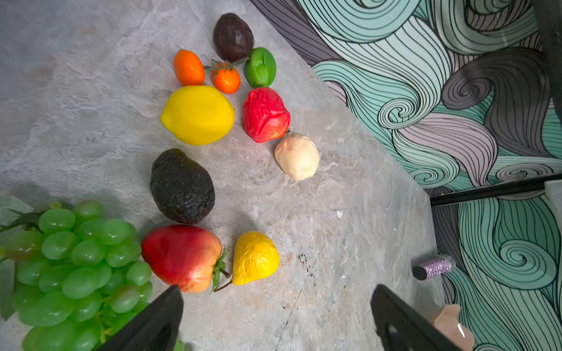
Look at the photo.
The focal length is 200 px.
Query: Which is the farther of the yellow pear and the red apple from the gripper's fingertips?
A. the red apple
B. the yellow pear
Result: A.
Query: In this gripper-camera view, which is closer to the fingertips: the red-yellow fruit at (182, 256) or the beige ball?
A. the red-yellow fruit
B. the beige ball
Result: A.
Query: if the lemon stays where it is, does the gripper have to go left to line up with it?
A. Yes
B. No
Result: A.
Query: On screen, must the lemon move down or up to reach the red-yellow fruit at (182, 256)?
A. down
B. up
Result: A.
